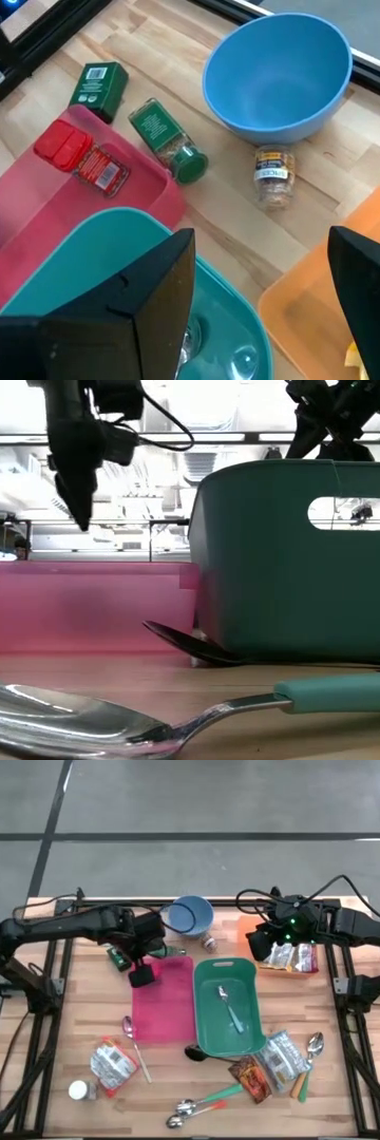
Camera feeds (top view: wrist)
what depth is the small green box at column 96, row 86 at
461 mm
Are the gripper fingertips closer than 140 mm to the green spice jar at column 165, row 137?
No
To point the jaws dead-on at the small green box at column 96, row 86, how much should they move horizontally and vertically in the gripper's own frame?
Left by 201 mm, up by 23 mm
